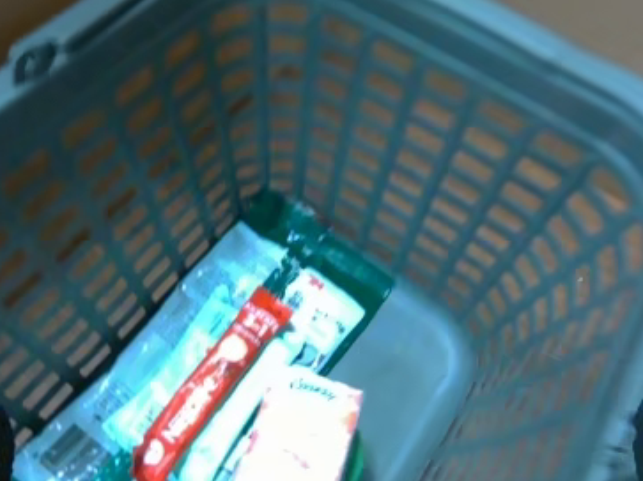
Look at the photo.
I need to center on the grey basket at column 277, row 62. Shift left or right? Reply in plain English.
The grey basket at column 277, row 62 lies to the gripper's left.
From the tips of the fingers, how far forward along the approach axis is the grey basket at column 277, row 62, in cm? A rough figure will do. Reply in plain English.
The forward offset of the grey basket at column 277, row 62 from the gripper's fingertips along the tool axis is 29cm.
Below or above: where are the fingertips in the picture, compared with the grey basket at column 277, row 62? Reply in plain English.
The fingertips appear below the grey basket at column 277, row 62 in the picture.
